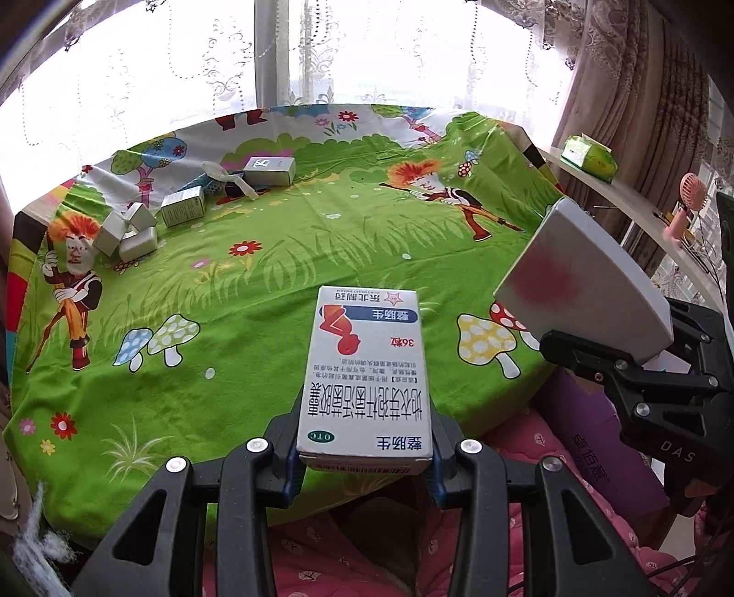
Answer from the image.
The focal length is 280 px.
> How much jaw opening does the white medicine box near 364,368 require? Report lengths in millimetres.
Just about 40 millimetres.
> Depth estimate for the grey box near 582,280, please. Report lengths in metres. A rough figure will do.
Roughly 0.10 metres from the viewpoint.
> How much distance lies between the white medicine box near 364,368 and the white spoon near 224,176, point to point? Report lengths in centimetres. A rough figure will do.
Straight line: 47 centimetres.
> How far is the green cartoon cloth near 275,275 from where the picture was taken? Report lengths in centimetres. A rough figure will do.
It's roughly 28 centimetres from the lens.
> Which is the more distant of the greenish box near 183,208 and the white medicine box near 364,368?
the greenish box
